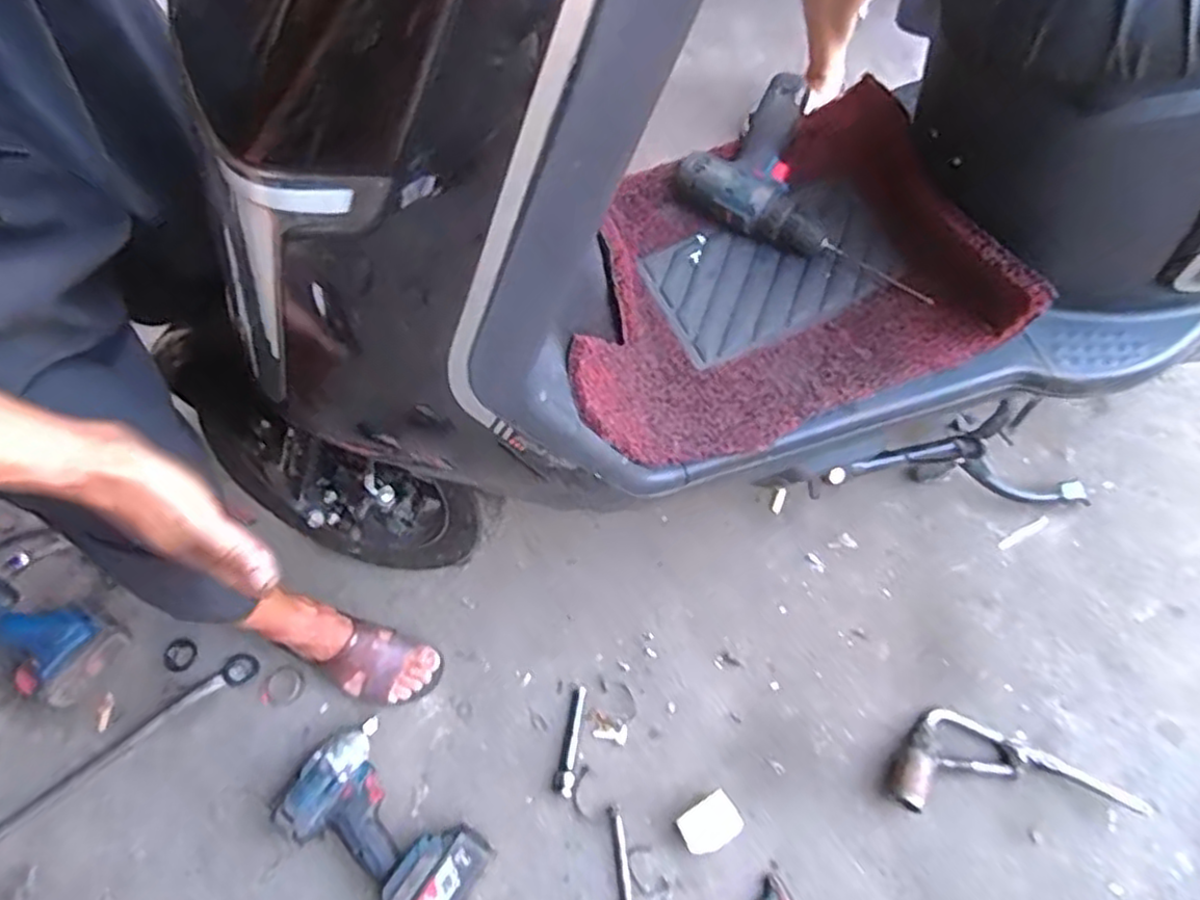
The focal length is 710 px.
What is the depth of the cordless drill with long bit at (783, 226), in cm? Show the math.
Opposite edges: (785, 72), (921, 302)
Actual size ≈ 28.9 cm
Size in pixels = √((921 − 785)² + (302 − 72)²) = 267 px
Depth = focal length × actual size / size in pixels = 710 × 28.9 / 267 = 76.9 cm
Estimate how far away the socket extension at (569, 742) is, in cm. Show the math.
Opposite edges: (584, 687), (561, 796)
Actual size ≈ 13.8 cm
Size in pixels = √((584 − 561)² + (796 − 687)²) = 111 px
Depth = focal length × actual size / size in pixels = 710 × 13.8 / 111 = 88.3 cm
